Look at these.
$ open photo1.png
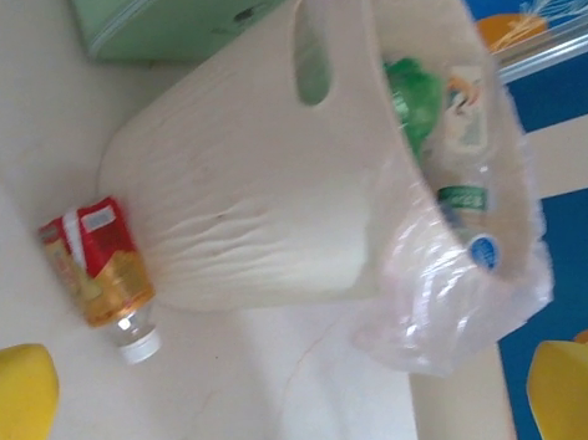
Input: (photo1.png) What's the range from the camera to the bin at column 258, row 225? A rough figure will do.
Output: 32cm
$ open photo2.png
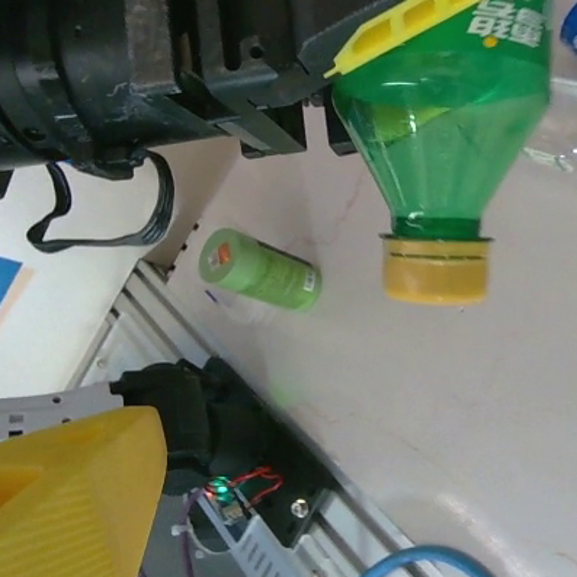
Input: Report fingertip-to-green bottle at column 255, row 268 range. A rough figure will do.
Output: 39cm
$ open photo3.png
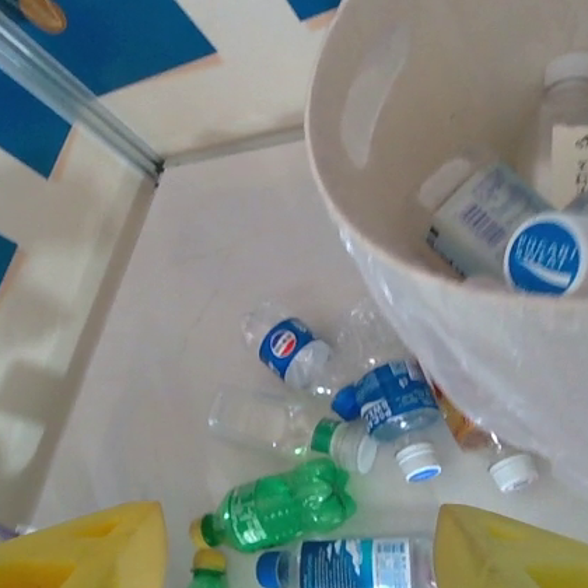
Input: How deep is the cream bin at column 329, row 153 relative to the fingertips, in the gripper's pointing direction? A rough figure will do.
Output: 20cm
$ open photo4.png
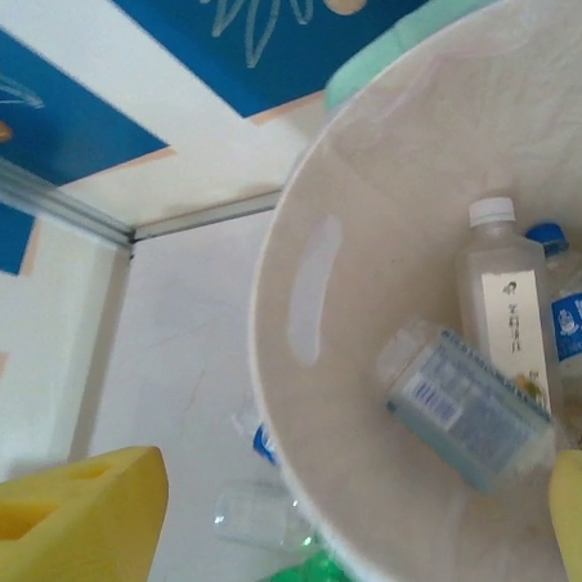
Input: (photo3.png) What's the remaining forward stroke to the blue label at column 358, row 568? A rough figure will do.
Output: 22cm
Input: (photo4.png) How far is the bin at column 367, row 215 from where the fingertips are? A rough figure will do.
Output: 23cm
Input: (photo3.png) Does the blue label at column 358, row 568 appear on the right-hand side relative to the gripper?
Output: yep
